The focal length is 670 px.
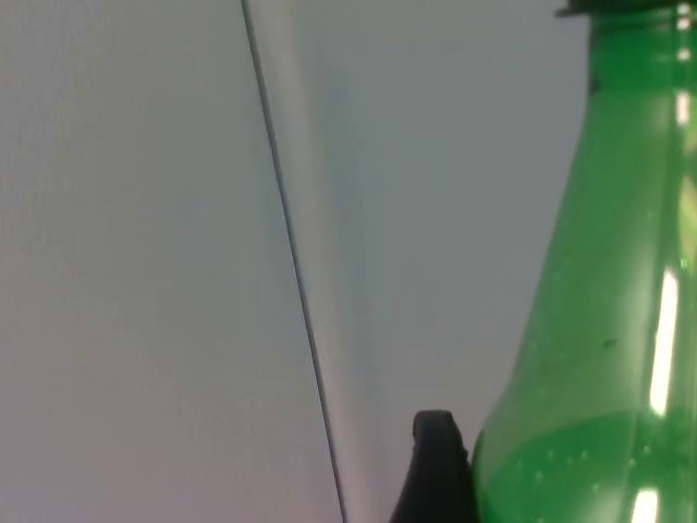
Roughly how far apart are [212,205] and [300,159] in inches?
1.79

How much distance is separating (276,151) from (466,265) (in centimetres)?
12.8

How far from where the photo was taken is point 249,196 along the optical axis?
11.40 inches

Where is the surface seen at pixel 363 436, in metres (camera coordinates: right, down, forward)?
(0.005, 0.086, 0.351)

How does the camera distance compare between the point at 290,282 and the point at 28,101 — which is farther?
the point at 290,282

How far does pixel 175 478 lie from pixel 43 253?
4.54 inches

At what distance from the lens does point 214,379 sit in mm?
297

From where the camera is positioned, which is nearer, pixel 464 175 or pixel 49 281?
pixel 49 281

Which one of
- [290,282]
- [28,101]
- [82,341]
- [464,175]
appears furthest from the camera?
[464,175]

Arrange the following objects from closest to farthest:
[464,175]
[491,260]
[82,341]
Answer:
[82,341] → [464,175] → [491,260]

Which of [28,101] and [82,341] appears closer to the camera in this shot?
[28,101]

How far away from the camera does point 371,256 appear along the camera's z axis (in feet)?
1.078

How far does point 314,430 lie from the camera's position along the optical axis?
33.3 cm

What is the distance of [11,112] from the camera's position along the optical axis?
0.237m

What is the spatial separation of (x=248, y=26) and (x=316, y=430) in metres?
0.191

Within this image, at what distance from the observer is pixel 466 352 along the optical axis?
0.378 meters

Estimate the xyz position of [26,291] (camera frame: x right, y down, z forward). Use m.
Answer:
(-0.122, 0.007, 0.251)

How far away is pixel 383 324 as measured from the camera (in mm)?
341

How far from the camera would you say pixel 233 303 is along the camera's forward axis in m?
0.295

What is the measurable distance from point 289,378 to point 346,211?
84 mm

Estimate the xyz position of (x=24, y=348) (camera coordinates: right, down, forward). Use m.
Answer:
(-0.124, 0.028, 0.254)

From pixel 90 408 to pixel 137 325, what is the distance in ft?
0.123

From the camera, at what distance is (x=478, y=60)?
13.13 inches
